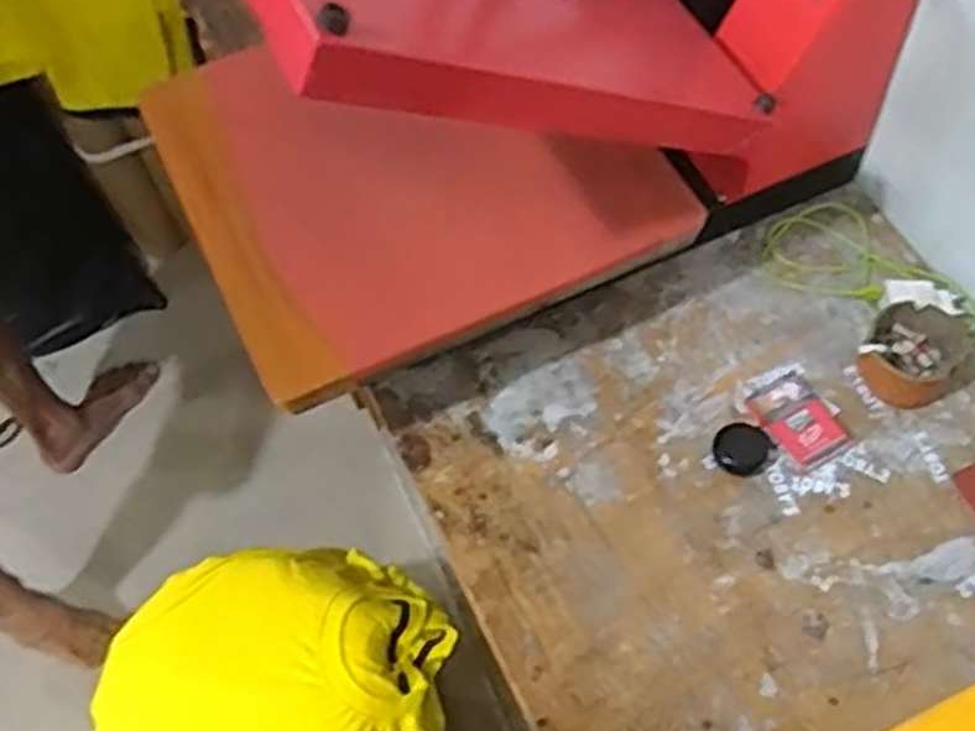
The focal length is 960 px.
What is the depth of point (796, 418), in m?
0.834
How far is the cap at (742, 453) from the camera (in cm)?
83.5
